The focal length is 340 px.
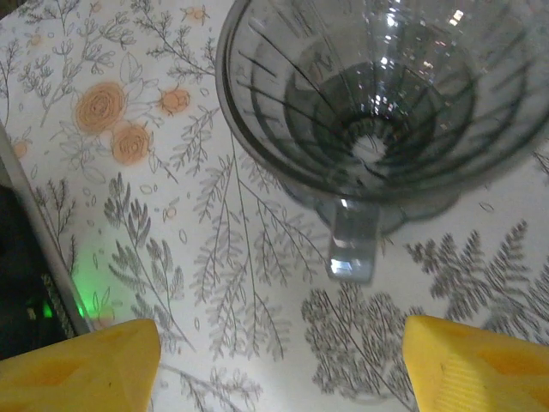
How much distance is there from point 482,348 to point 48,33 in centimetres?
33.0

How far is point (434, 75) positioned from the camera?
137 millimetres

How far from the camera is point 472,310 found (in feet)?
0.485

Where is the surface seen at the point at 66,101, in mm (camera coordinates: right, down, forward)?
(-148, -73, 233)

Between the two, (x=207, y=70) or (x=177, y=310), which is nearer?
(x=177, y=310)

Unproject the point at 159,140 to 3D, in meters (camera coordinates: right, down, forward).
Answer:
(-0.073, -0.041, 0.207)

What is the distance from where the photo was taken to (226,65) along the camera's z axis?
0.114 metres

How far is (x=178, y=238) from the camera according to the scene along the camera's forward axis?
18.7cm

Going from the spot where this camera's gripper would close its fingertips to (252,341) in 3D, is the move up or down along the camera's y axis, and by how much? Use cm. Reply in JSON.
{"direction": "down", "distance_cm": 3.1}

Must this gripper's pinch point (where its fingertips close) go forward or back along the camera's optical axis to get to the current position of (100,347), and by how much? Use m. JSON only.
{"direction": "back", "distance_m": 0.019}

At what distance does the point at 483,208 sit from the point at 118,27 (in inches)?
10.39

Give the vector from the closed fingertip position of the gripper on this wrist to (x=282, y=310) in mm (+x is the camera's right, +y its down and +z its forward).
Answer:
(2, 16, 72)

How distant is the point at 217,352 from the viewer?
16.6 centimetres

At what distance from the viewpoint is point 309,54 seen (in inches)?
5.60

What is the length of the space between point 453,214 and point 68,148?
236 mm

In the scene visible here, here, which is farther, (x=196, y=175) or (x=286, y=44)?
(x=196, y=175)

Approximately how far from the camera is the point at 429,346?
7.9cm

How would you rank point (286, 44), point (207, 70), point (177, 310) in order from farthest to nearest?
point (207, 70)
point (177, 310)
point (286, 44)

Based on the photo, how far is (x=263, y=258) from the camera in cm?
17.4

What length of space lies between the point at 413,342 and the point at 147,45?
0.241 metres

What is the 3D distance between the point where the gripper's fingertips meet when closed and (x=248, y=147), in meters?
0.055

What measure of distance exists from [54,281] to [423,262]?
206 millimetres

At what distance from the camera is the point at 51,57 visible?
0.813 ft

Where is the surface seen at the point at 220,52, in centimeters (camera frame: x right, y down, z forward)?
(-2.0, -5.3, 11.5)

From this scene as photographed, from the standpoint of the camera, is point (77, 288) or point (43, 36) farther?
point (43, 36)

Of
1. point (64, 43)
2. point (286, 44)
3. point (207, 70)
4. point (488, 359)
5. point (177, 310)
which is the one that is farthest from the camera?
point (64, 43)

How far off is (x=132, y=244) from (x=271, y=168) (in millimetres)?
129
